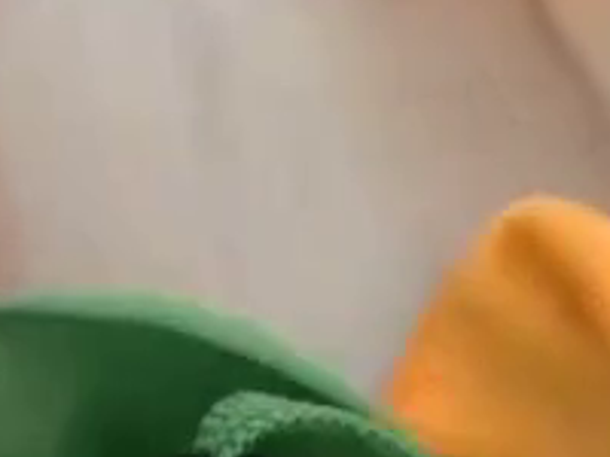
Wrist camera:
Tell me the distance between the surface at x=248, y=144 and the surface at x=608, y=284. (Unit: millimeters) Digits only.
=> 92
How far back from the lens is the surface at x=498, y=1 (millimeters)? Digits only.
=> 222
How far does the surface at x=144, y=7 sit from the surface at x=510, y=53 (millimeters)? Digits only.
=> 95
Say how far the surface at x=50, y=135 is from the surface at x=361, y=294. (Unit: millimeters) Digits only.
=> 96
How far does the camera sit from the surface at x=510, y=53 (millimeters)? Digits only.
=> 214
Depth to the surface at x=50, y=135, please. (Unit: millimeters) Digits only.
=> 245
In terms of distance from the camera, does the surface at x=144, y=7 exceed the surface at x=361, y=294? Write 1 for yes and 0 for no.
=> 1
